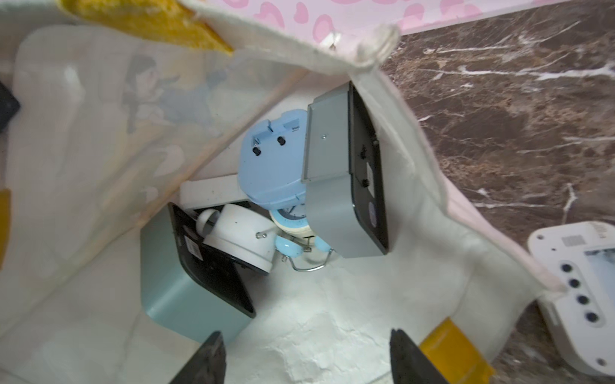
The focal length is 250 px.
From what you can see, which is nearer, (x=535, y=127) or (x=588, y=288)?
(x=588, y=288)

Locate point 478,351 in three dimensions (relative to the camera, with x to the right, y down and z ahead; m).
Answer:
(0.106, 0.092, 0.153)

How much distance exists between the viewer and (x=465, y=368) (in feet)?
0.514

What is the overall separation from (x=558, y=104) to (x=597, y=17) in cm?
12.9

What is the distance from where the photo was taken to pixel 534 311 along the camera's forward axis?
19.9 centimetres

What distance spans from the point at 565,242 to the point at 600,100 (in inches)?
6.58

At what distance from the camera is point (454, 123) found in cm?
30.8

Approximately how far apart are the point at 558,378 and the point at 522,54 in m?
0.325

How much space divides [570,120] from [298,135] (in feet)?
0.890

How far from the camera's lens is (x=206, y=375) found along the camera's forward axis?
0.247 feet

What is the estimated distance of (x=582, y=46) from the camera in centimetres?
29.0

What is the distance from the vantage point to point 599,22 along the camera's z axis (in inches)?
11.64

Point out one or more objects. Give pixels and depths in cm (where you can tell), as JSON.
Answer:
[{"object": "grey box clock", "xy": [336, 178], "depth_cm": 19.3}, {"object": "teal box clock", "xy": [188, 287]}]

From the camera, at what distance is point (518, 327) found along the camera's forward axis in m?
0.197

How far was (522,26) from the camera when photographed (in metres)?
0.337

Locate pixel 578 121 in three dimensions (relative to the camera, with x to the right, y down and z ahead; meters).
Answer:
(0.266, -0.064, 0.253)

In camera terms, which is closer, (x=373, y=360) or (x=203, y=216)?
(x=373, y=360)

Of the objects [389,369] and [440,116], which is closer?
[389,369]
